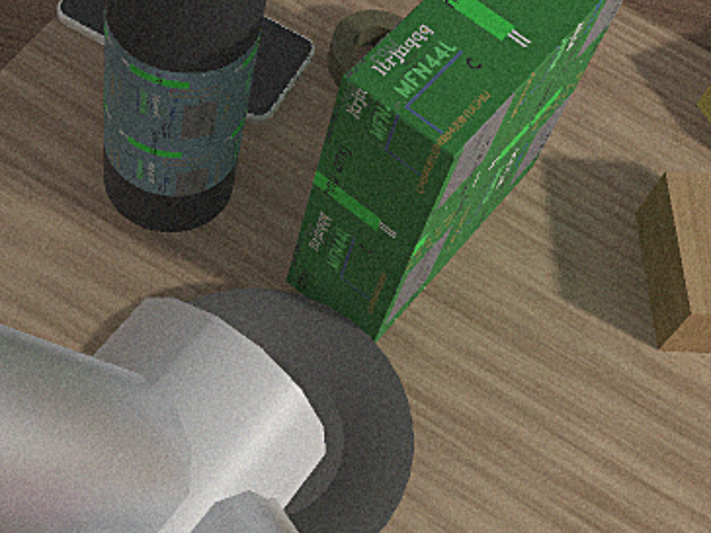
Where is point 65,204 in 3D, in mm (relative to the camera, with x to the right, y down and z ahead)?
(-164, -35, 716)

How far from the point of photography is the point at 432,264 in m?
0.694

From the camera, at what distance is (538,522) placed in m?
0.676

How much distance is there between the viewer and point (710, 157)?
2.664ft

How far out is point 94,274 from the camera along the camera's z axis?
69.8cm

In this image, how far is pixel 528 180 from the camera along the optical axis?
0.779 metres

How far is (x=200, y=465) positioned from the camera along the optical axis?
339 mm

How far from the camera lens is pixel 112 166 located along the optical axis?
2.261ft

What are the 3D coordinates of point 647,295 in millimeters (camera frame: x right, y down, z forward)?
(170, 17, 755)

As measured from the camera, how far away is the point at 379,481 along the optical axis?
65.8 cm

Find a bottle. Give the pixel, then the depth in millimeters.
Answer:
(184,10), 554 millimeters
